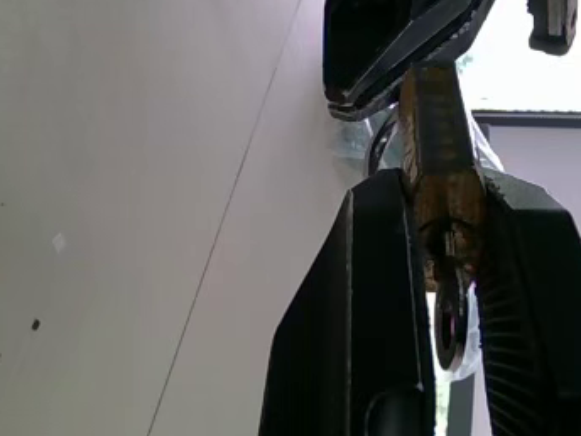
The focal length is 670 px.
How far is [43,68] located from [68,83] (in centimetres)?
1.4

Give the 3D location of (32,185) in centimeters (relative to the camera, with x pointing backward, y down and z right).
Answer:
(-22.4, -1.1, -8.5)

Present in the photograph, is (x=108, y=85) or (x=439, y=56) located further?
(x=108, y=85)

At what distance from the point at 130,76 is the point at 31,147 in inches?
2.65

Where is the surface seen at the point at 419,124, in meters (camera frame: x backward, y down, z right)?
(-0.092, -0.013, 0.018)

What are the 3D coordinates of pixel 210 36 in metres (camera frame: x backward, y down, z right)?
(-0.347, -0.097, -0.042)

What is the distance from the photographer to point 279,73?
0.443 metres

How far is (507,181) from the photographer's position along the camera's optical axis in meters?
0.087

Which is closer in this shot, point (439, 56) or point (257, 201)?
point (439, 56)

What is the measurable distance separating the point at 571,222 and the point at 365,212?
0.081 feet

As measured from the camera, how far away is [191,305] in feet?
1.103

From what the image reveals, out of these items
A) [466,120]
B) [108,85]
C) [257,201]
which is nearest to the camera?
[466,120]

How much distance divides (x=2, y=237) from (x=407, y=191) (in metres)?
0.161

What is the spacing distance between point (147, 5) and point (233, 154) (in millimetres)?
115

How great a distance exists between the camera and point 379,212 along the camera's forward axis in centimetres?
8.5

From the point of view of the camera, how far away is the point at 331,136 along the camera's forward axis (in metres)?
0.557

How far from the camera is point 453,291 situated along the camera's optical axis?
0.264 feet

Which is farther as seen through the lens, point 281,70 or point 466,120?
point 281,70

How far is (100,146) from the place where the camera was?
259mm

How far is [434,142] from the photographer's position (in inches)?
3.53

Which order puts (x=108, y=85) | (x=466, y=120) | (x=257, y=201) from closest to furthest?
(x=466, y=120) → (x=108, y=85) → (x=257, y=201)

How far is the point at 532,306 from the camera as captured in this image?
0.214 ft

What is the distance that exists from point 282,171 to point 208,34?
0.129 m
